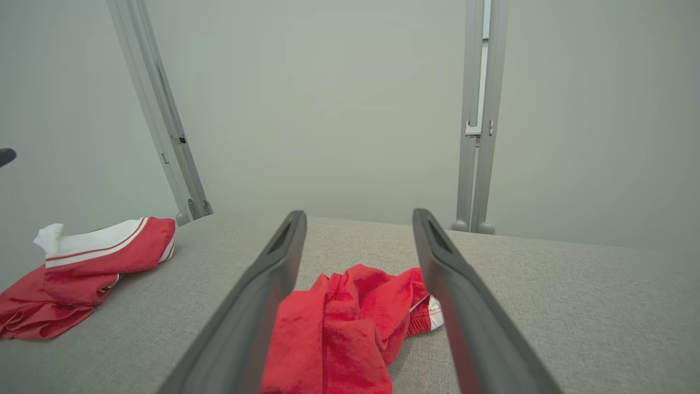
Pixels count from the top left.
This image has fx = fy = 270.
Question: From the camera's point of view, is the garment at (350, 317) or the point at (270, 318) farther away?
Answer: the garment at (350, 317)

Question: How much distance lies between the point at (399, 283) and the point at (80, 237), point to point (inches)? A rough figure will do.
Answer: approx. 19 inches

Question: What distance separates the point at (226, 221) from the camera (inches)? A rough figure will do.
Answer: approx. 23 inches

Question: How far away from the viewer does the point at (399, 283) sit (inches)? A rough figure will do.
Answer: approx. 10 inches

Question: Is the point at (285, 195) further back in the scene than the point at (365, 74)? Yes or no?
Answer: yes

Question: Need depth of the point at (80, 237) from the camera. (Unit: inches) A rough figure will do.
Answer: approx. 15 inches

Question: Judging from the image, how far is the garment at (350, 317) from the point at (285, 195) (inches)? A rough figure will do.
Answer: approx. 31 inches

